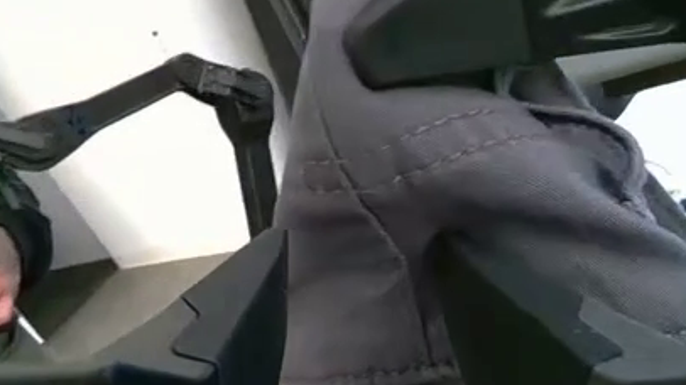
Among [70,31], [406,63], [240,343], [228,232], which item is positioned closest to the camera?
[240,343]

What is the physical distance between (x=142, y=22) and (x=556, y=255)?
2.70 meters

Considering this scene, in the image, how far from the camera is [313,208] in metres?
0.10

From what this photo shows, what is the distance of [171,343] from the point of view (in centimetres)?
6.2

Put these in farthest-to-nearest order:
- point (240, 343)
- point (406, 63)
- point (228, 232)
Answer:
point (228, 232) > point (406, 63) > point (240, 343)

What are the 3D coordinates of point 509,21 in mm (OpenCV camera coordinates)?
(29, -30, 95)

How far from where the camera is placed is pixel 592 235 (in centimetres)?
9.1

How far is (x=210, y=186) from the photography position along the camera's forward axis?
2822 millimetres

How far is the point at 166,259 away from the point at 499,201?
11.155 ft

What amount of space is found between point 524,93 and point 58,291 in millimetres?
4154

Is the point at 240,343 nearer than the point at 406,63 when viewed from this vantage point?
Yes

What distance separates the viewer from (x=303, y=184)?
0.326 ft

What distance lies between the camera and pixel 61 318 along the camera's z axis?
332.0cm

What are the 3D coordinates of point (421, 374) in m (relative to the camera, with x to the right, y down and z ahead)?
(0.015, 0.034, 0.105)

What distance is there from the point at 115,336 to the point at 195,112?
4.116ft

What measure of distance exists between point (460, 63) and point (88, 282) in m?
3.93

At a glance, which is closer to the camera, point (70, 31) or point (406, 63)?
point (406, 63)

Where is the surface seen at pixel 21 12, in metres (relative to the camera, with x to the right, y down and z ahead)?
(-1.537, -0.857, 2.463)

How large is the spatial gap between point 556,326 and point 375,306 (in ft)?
0.14

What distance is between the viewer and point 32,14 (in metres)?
2.45

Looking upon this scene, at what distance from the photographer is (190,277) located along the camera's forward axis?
118.50 inches

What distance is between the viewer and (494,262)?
0.293 feet
